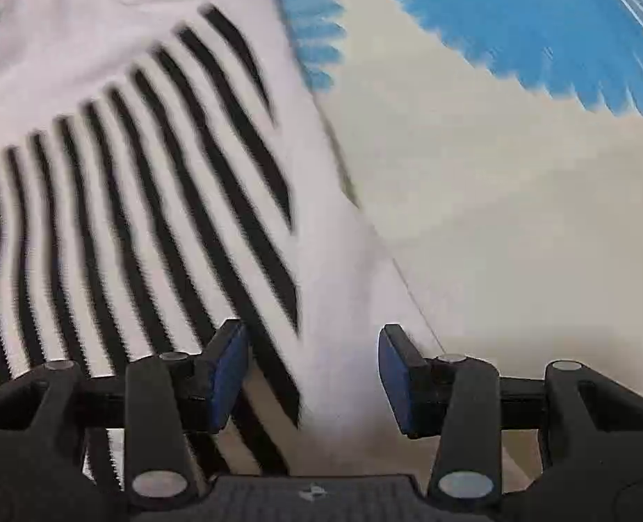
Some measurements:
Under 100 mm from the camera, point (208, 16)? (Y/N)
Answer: N
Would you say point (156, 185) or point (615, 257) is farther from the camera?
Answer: point (156, 185)
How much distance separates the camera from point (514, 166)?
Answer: 197 mm
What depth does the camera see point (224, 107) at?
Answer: 223 mm
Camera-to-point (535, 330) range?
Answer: 173 mm
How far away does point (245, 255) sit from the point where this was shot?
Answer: 197 mm
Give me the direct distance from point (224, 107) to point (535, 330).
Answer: 160 mm
